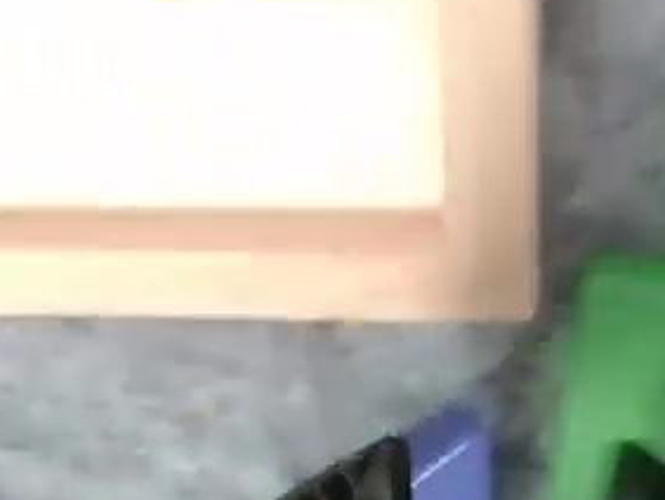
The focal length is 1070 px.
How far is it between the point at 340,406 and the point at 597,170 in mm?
48

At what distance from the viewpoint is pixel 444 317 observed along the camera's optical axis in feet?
0.399

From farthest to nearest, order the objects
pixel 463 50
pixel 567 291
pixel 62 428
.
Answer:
pixel 62 428 > pixel 567 291 > pixel 463 50

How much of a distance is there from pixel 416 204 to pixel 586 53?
0.025m

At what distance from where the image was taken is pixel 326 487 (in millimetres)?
114

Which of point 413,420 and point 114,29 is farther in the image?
point 413,420

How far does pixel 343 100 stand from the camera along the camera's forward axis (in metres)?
0.118

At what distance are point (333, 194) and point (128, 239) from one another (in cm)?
2.4

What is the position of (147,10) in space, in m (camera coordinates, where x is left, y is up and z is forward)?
(0.019, 0.025, 0.117)

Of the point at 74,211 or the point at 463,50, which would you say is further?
the point at 74,211

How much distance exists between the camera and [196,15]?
0.116m

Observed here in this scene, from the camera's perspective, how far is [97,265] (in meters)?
0.128

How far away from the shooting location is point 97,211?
131 millimetres

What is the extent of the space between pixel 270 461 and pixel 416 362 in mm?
27

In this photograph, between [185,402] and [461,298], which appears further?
[185,402]

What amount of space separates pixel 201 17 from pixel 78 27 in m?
0.014

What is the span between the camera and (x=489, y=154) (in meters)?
0.111

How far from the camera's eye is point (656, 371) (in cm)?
12.0

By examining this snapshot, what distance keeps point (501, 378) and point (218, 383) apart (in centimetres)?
3.8

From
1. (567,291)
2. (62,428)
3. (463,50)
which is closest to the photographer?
(463,50)

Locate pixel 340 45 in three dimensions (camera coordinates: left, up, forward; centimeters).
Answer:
(-0.1, 2.1, 11.4)

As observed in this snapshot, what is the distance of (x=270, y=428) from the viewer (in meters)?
0.147

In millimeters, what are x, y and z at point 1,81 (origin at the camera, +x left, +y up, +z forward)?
(36, 19, 125)
